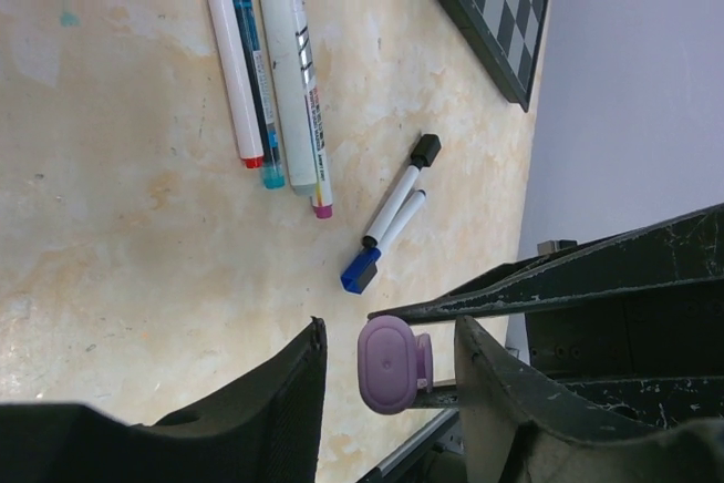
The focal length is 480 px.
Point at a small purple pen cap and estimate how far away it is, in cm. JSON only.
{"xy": [394, 351], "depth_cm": 11.4}
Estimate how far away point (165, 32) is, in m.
0.172
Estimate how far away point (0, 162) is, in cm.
13.7
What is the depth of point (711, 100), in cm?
56.5
